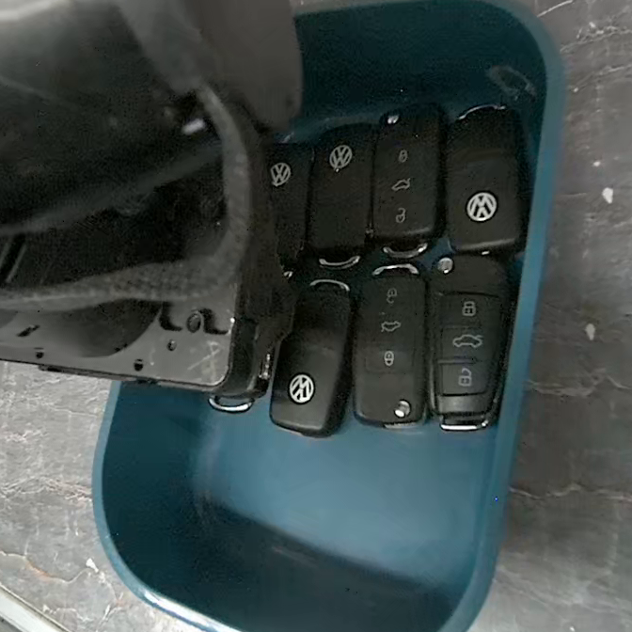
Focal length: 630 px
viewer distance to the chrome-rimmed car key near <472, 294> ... 10 inches
